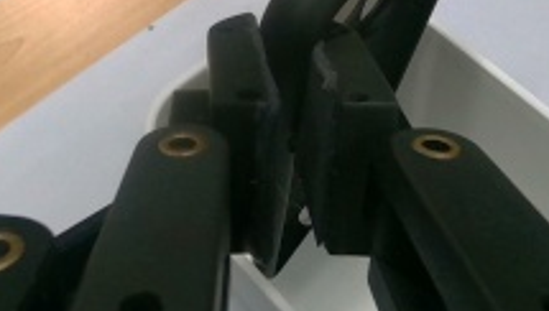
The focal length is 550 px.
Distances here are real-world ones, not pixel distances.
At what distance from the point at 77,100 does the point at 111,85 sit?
18 millimetres

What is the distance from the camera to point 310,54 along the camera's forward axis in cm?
10.3

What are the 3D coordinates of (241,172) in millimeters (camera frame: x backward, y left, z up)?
(-89, 5, -3)

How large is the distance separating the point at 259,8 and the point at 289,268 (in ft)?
0.470

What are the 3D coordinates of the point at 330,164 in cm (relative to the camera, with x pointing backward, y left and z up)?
(-8.9, -0.9, -0.1)

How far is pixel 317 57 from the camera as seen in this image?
9.9 cm

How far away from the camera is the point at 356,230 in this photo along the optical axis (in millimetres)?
94

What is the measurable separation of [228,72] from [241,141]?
0.044 ft

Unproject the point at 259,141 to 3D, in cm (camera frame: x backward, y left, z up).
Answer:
(-8.6, 0.3, 0.2)

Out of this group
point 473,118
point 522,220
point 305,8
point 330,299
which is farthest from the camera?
point 330,299

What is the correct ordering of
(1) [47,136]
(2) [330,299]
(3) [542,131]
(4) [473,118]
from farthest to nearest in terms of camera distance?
(1) [47,136] > (2) [330,299] > (4) [473,118] > (3) [542,131]

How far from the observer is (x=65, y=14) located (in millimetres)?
322

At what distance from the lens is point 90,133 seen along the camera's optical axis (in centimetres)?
26.5

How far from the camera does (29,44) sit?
1.027ft

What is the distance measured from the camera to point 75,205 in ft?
0.815

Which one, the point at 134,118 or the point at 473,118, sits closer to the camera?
the point at 473,118

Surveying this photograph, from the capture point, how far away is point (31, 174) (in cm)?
25.5

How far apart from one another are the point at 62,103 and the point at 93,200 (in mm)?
58

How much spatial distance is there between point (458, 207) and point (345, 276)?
0.170 metres

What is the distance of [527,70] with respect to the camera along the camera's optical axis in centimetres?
28.0

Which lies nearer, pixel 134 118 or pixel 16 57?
pixel 134 118

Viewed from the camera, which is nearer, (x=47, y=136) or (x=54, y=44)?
(x=47, y=136)

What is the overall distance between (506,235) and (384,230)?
0.076 ft
